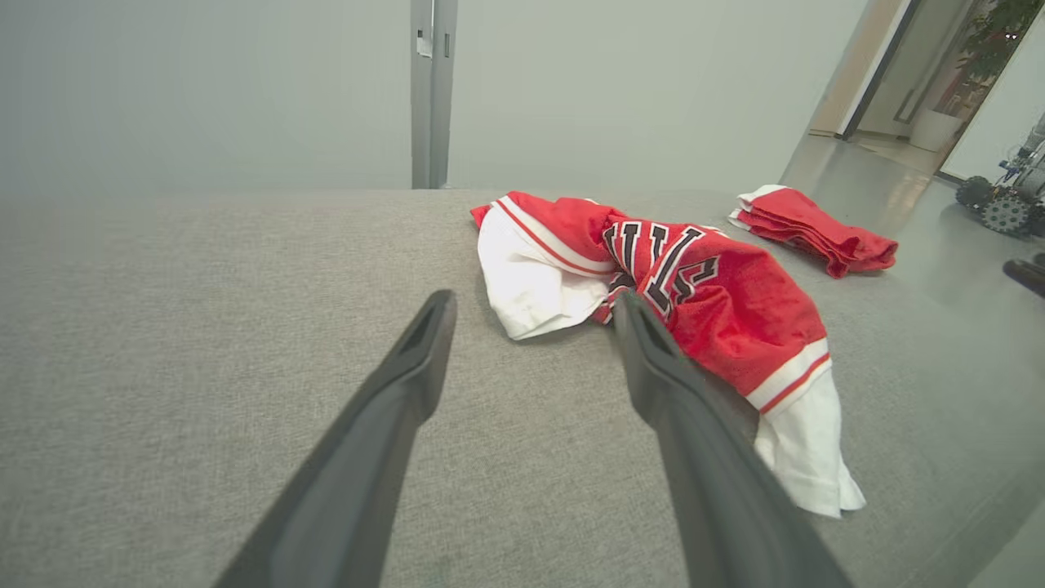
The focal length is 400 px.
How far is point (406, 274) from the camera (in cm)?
29.5
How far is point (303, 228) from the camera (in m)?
0.33
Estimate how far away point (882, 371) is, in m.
0.31
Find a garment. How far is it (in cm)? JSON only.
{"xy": [567, 251], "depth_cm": 28.1}
